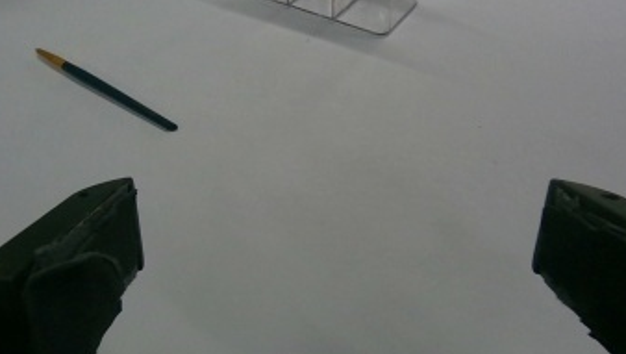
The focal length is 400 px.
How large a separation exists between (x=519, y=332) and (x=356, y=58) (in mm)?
188

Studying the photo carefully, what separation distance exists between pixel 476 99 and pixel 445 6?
0.10 metres

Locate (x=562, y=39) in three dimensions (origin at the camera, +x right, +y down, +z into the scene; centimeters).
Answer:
(17.1, -9.4, 28.1)

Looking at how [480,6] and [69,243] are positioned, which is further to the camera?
[480,6]

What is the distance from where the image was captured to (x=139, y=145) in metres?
0.23

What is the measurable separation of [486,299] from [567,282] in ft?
0.33

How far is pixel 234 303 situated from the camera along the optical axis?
17.4 centimetres

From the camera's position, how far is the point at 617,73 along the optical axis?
25.8 centimetres

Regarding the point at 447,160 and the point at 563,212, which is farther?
the point at 447,160

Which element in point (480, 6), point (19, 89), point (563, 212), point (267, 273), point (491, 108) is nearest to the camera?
point (563, 212)

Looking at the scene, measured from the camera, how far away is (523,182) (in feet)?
0.68

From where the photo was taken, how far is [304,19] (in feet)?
1.00

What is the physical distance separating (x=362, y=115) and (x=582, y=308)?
17.6 cm

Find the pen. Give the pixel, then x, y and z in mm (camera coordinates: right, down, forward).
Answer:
(106, 89), at (-136, -57, 258)

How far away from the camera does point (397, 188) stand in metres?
0.21

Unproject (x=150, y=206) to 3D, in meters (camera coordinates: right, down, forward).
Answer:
(-0.084, 0.015, 0.205)

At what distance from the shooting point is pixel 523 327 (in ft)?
0.54

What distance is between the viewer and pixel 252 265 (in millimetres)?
184
